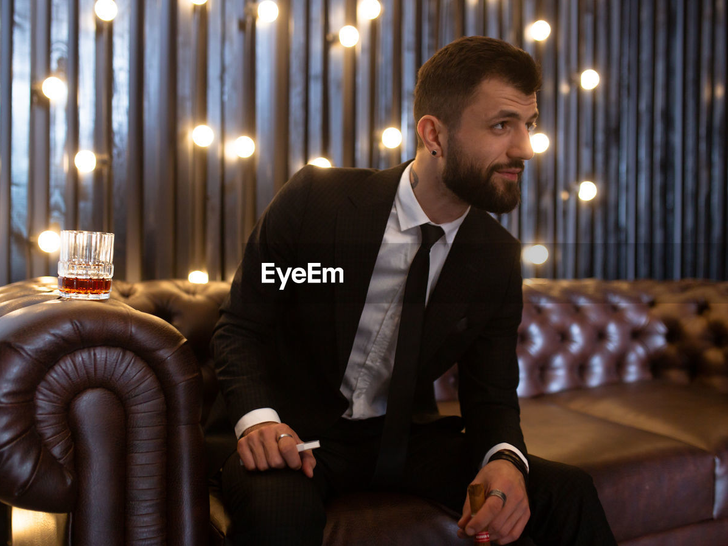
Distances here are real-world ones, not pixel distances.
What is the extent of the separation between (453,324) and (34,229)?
161 cm

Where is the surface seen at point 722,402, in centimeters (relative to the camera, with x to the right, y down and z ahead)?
(142, 51, 208)

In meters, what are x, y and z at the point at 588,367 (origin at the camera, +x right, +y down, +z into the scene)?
(1.03, 0.44, 2.41)

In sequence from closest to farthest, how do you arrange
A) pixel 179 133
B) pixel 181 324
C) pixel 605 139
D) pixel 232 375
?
pixel 232 375, pixel 181 324, pixel 179 133, pixel 605 139

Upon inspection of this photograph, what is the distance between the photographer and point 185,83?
7.02 ft

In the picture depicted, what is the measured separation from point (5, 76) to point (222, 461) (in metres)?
1.67

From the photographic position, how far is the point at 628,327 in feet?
8.20

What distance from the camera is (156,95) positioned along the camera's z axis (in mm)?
2102

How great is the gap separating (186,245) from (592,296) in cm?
187

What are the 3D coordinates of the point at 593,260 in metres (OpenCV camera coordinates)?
(1.34, -0.07, 3.05)

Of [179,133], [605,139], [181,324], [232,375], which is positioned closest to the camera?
[232,375]

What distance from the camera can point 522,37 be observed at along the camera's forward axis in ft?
9.29

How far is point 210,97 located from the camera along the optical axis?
2192 mm

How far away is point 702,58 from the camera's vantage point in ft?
10.7

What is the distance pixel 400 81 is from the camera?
2.55 m

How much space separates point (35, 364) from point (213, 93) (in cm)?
160

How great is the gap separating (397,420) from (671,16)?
10.7ft

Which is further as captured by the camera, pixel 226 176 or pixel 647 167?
pixel 647 167

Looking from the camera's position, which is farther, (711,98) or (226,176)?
(711,98)

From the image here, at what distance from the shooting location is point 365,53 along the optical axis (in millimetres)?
2471

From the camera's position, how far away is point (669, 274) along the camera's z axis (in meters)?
3.23

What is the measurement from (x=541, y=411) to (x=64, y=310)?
1.64 metres

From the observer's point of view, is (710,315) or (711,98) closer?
(710,315)
